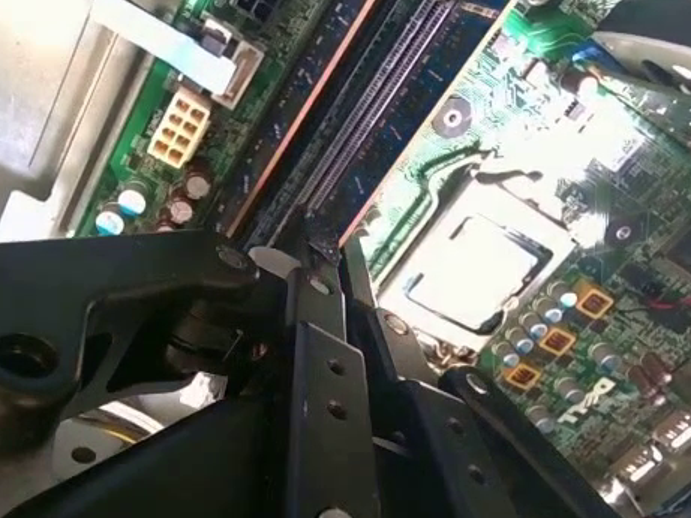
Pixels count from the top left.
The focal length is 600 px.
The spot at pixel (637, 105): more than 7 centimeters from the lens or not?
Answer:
Yes
